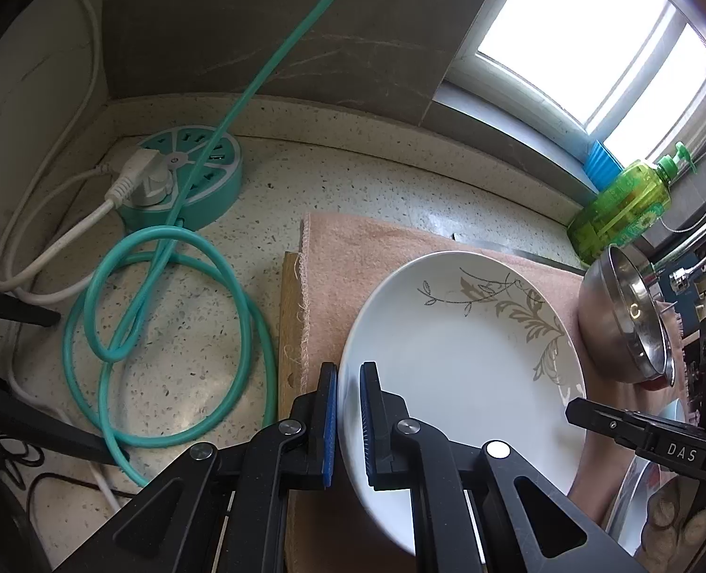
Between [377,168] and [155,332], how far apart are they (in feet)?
0.848

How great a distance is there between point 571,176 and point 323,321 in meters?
0.430

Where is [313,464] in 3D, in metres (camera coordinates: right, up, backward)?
(-0.010, -0.047, -0.065)

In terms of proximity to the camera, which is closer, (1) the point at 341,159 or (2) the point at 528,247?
(1) the point at 341,159

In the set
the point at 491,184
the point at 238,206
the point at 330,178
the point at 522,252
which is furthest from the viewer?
the point at 491,184

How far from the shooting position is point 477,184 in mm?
334

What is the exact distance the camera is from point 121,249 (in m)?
0.090

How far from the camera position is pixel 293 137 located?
0.270 meters

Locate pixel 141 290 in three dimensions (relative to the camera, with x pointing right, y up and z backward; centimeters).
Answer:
(-12.6, -0.1, -13.9)

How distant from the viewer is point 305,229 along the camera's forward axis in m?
0.170

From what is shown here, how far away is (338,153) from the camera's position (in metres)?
0.285

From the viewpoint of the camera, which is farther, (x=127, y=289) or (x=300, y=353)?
(x=127, y=289)

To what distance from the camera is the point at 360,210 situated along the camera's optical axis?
0.251 metres

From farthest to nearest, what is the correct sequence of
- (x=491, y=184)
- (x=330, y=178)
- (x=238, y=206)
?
1. (x=491, y=184)
2. (x=330, y=178)
3. (x=238, y=206)

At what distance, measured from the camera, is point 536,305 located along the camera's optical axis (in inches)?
6.90

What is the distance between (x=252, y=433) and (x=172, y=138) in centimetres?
24.6

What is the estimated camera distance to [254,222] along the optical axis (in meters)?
0.213

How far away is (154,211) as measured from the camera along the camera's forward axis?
0.515ft

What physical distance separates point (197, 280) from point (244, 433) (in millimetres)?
105

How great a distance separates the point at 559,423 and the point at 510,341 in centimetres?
7.3

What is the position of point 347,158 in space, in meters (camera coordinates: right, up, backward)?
(-0.005, 0.136, -0.285)

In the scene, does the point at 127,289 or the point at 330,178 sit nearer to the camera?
the point at 127,289

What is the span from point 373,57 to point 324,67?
0.046m
